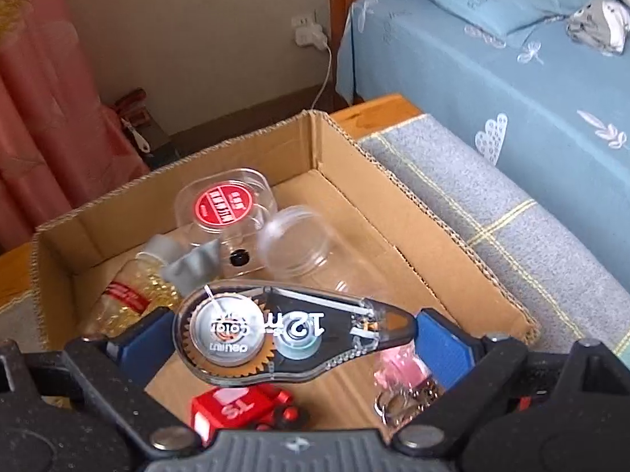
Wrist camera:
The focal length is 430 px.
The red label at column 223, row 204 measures 44 millimetres across.
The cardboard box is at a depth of 386 millimetres.
